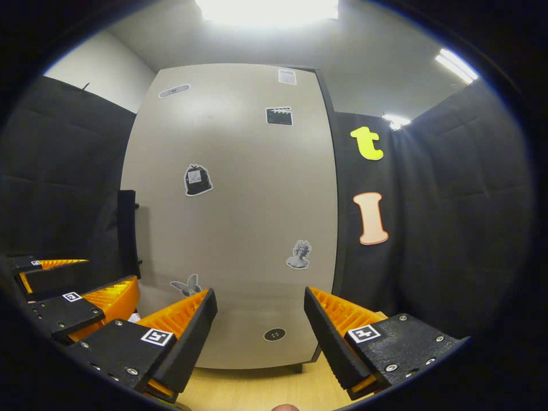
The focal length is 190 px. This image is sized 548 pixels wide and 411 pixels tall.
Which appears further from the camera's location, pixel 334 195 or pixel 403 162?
pixel 403 162

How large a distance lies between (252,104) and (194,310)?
32.6cm

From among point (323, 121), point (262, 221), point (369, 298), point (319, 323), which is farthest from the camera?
point (369, 298)

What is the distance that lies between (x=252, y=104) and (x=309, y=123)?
106 mm

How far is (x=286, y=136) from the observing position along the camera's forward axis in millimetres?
272

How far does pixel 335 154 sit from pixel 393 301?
1.016 metres

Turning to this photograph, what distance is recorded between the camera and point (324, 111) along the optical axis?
31.6cm

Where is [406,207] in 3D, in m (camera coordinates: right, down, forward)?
(0.762, 0.007, 0.844)

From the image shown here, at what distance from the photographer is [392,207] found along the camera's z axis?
0.873m

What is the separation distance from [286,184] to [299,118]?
0.145 m

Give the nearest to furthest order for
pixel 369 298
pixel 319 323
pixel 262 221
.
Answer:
pixel 319 323
pixel 262 221
pixel 369 298

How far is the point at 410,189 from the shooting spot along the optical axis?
839mm

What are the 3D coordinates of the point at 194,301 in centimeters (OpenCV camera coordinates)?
(-6.0, 8.6, 11.5)

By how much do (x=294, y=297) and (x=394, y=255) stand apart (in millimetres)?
840

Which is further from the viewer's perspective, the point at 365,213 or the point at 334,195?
the point at 365,213

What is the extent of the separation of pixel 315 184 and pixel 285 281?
6.79 inches

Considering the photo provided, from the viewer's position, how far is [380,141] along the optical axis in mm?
1036

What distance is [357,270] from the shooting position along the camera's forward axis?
30.83 inches

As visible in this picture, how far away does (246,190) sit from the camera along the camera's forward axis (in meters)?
0.243

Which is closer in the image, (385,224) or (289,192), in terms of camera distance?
(289,192)

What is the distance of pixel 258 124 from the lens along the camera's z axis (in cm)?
26.2

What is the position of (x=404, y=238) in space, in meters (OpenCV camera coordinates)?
(0.727, 0.196, 0.808)

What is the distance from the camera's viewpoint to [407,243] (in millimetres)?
780
